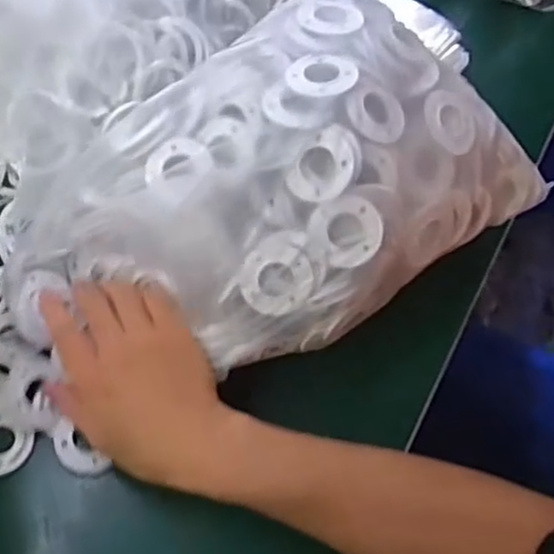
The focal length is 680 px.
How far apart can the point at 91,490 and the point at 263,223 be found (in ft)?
0.716

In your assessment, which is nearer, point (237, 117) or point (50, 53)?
point (237, 117)

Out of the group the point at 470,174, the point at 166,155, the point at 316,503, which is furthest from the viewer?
the point at 470,174

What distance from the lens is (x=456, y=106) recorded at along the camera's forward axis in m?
0.461

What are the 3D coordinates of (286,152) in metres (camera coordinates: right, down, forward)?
(0.005, -0.077, 0.420)

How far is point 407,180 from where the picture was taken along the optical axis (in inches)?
17.37

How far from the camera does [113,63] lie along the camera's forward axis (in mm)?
505

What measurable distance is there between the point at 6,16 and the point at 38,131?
9.4 cm

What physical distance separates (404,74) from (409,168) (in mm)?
63

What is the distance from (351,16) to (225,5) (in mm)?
141

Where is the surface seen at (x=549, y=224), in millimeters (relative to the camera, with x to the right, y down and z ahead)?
(431, -84, 1117)

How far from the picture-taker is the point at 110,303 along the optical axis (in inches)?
16.84

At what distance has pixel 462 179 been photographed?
47.0 centimetres

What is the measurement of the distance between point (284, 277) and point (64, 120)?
21.3 centimetres

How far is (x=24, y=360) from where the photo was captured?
450 millimetres

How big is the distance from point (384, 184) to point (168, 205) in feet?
0.445

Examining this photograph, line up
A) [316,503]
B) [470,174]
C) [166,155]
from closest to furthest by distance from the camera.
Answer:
[316,503], [166,155], [470,174]

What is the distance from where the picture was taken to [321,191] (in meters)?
0.416

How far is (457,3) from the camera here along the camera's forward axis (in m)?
0.744

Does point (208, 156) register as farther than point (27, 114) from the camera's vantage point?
No

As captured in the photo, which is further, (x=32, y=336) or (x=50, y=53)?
(x=50, y=53)

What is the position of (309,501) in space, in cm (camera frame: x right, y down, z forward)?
(1.8, 12.6, 39.0)

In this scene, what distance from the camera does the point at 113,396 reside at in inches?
15.63
